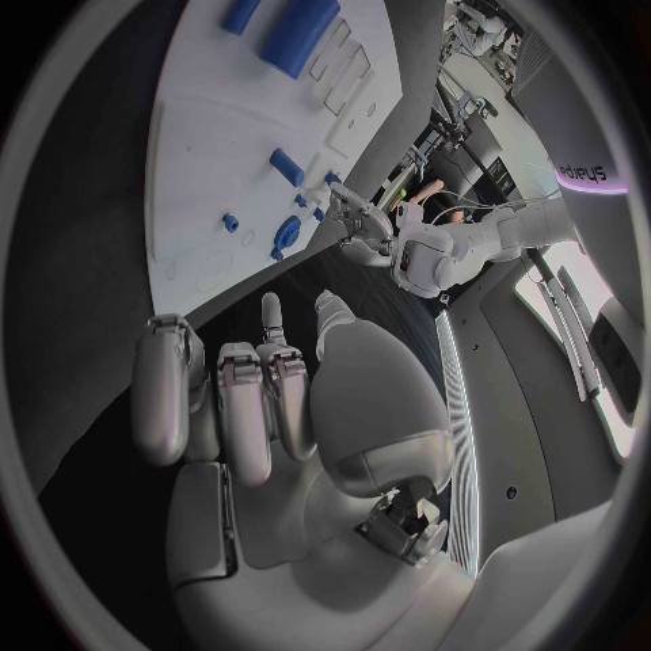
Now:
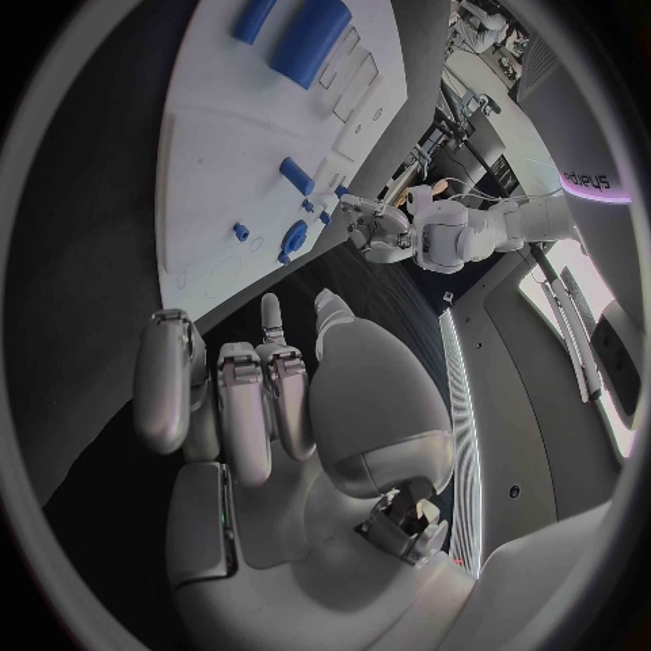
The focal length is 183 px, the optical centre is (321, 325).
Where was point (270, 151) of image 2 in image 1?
[260, 141]
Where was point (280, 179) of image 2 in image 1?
[270, 171]
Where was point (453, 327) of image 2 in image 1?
[449, 328]
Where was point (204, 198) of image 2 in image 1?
[192, 187]
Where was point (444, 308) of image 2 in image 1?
[440, 310]
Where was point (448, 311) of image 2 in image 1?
[444, 312]
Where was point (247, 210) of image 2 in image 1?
[237, 202]
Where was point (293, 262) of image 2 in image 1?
[287, 259]
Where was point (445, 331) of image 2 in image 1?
[441, 332]
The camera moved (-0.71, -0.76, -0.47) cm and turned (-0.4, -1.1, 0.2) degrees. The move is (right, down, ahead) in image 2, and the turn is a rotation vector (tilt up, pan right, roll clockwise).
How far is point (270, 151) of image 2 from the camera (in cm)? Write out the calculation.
Same point in image 1: (260, 141)
Lens distortion: too large to triangulate
Depth: about 13.2 cm
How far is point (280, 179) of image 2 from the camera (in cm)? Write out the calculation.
Same point in image 1: (270, 171)
Lens distortion: too large to triangulate
Depth: about 17.1 cm
